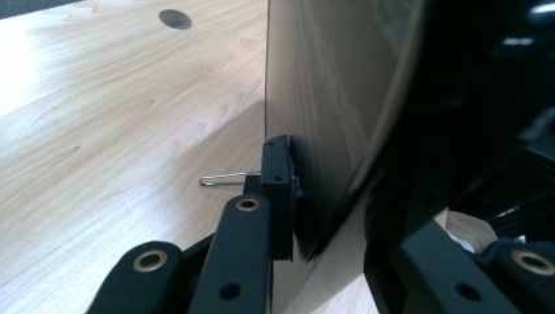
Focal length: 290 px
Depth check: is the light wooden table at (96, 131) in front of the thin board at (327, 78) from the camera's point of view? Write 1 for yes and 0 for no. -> 0
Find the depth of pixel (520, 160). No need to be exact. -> 43 cm
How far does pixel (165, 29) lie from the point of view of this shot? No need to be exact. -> 42 cm
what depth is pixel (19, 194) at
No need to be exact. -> 24 cm
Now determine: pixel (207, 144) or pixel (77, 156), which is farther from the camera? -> pixel (207, 144)
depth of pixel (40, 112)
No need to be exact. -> 28 cm
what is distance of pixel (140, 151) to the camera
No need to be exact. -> 30 cm
